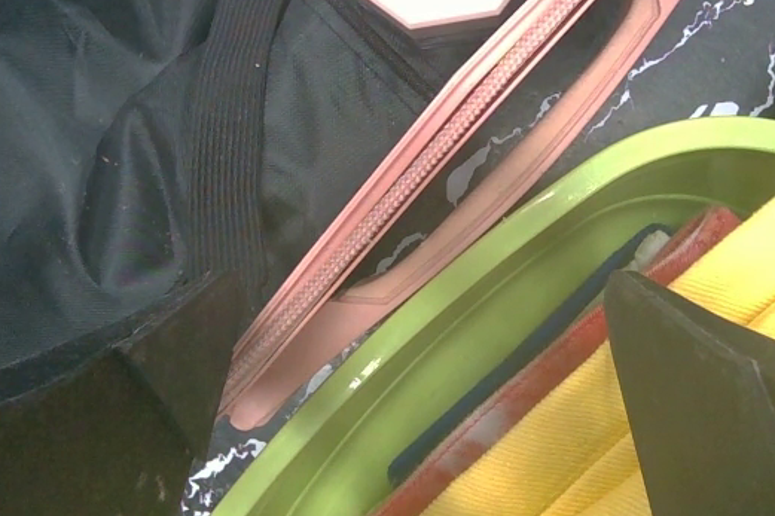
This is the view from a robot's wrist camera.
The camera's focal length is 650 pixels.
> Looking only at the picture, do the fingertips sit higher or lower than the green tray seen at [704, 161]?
The fingertips are lower in the picture.
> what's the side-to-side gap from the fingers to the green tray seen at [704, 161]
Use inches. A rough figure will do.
3 in to the right.
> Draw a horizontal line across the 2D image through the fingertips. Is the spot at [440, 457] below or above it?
In the 2D image, the spot at [440, 457] is below the fingertips.
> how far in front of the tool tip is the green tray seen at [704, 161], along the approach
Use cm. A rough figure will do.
4 cm ahead.
